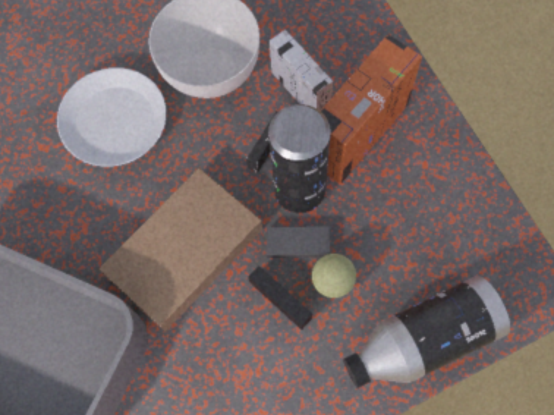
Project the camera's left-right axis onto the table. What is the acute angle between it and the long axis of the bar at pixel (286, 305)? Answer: 43 degrees
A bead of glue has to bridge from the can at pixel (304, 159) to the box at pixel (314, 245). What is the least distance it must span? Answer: 1.7 centimetres
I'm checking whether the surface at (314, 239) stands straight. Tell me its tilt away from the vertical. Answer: 90 degrees
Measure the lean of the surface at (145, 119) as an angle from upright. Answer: 89 degrees
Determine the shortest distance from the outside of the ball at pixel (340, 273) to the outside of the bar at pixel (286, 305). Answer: 2.1 centimetres
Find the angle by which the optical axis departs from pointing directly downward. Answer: 21 degrees
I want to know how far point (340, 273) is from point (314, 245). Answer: 5.3 centimetres
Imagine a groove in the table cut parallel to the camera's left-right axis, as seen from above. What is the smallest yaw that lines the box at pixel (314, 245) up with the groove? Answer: 0 degrees
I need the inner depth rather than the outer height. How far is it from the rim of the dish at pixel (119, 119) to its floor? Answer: 1.4 centimetres
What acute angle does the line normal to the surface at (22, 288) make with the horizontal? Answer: 90 degrees
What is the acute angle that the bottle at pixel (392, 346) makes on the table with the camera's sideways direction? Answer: 25 degrees
